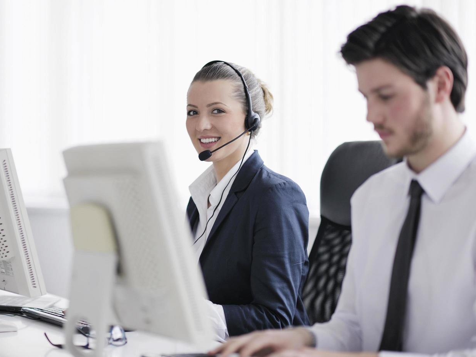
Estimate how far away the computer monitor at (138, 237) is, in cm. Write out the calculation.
Endpoints: (98, 144), (99, 356)
True size ~ 37.8 cm
Size in the image = sqrt((99 - 98)**2 + (356 - 144)**2) = 212 px
Focal length ~ 1260 px
Depth = focal length * true size / size in the image = 1260 * 37.8 / 212 = 224.7 cm
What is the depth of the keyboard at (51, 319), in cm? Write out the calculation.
Endpoints: (22, 307), (90, 328)
True size ~ 15.8 cm
Size in the image = sqrt((90 - 22)**2 + (328 - 307)**2) = 71 px
Depth = focal length * true size / size in the image = 1260 * 15.8 / 71 = 280.4 cm
